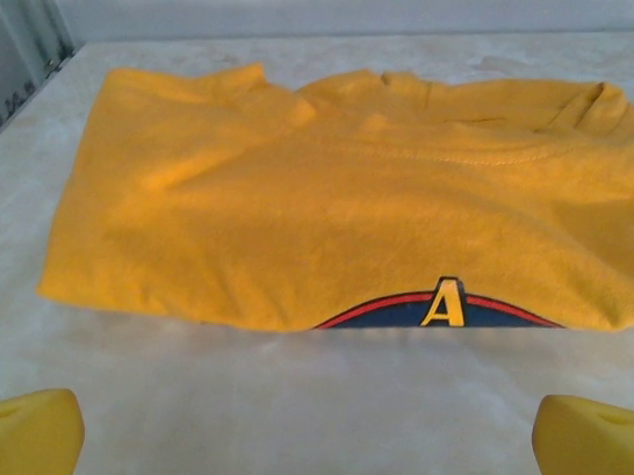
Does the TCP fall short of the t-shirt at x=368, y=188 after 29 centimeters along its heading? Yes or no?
no
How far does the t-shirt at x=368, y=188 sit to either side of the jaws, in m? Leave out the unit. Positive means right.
0.026
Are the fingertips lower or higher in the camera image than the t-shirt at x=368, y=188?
lower
